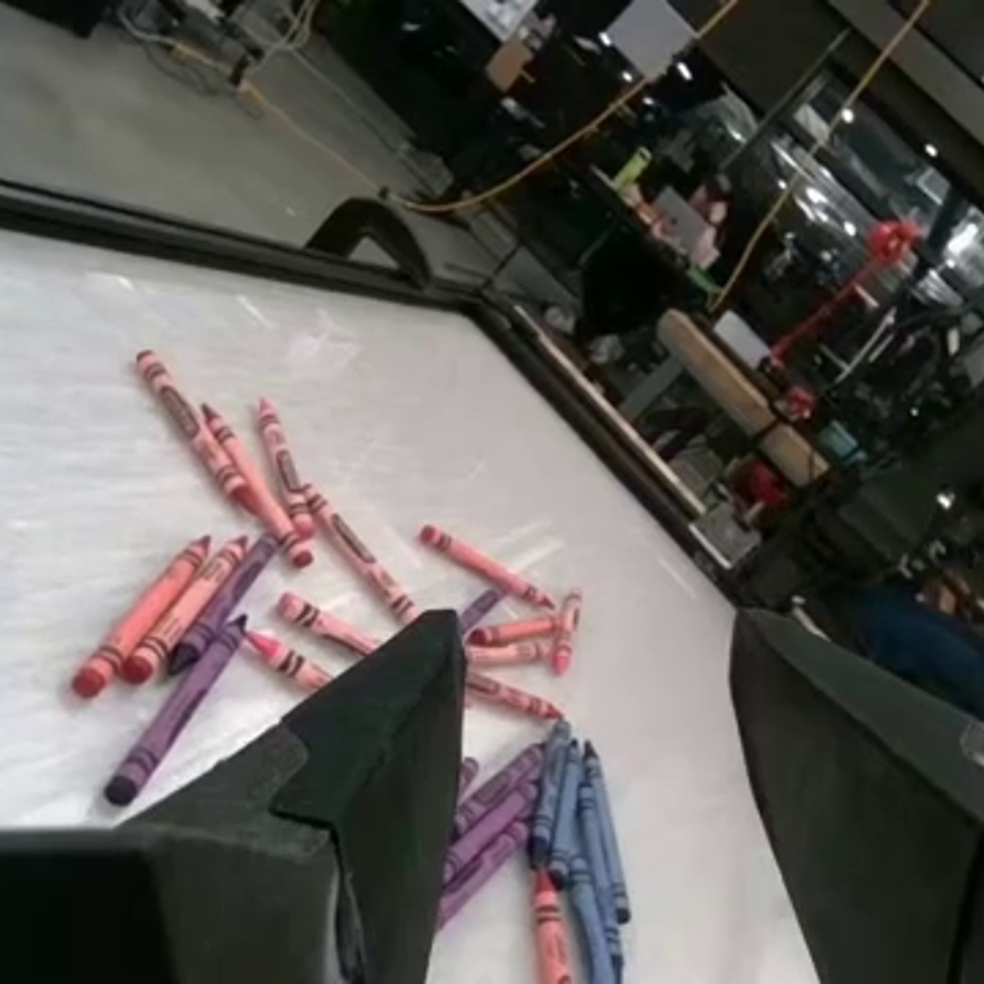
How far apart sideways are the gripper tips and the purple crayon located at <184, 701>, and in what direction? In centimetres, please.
Around 10.8 cm to the left.
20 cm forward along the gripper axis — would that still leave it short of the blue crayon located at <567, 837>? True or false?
false
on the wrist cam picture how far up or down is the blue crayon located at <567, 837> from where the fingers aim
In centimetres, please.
Moving 16.9 cm down aligns it.
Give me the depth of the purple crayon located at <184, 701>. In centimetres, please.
About 25.8 cm from the camera.
